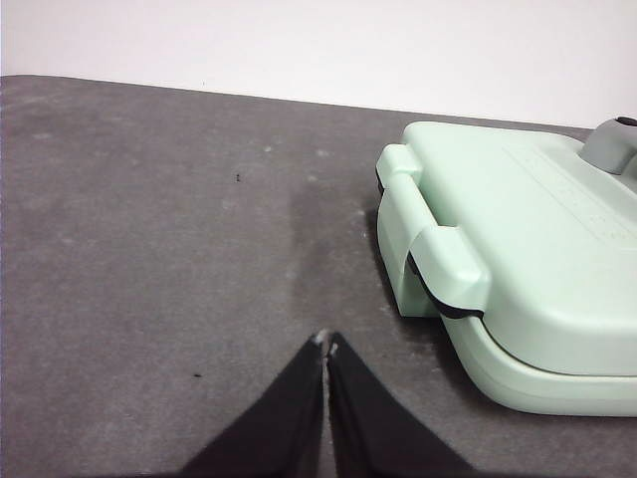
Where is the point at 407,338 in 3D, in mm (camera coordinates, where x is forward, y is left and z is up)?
(291, -52, -64)

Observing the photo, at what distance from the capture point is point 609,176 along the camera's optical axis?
0.327 meters

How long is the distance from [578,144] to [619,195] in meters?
0.098

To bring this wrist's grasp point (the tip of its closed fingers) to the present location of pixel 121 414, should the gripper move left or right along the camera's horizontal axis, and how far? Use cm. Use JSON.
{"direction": "left", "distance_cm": 10.1}

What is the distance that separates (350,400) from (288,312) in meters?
0.217

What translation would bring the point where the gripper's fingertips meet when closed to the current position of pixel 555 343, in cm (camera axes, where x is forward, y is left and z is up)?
(7.7, -10.0, -1.6)

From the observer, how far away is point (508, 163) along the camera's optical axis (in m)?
0.329

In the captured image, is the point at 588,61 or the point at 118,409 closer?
the point at 118,409

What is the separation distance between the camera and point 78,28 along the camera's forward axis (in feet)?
1.993

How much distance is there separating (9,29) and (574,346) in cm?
74.1

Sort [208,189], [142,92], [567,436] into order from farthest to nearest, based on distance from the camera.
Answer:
[142,92], [208,189], [567,436]

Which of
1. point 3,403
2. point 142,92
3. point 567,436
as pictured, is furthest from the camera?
point 142,92

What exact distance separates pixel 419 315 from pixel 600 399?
111mm

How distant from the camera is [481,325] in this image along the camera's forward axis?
0.753 ft

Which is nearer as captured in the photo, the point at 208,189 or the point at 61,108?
the point at 208,189

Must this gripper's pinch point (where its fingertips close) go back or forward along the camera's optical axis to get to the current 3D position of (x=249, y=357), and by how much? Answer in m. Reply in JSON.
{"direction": "forward", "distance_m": 0.139}

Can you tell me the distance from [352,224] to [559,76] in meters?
0.511

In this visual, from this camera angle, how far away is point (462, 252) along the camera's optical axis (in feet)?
0.780

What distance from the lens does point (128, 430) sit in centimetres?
21.7

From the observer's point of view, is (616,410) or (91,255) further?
(91,255)

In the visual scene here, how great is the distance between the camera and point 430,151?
33.5 cm

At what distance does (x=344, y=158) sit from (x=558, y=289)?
1.129ft

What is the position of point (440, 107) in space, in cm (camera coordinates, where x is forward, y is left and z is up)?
(71.6, -18.1, 20.9)

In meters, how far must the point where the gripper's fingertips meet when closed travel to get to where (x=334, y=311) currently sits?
0.182

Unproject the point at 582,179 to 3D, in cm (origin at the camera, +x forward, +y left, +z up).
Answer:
(31.8, -18.0, 4.2)

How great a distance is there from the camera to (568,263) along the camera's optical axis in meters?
0.227

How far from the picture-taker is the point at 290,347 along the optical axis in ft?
0.897
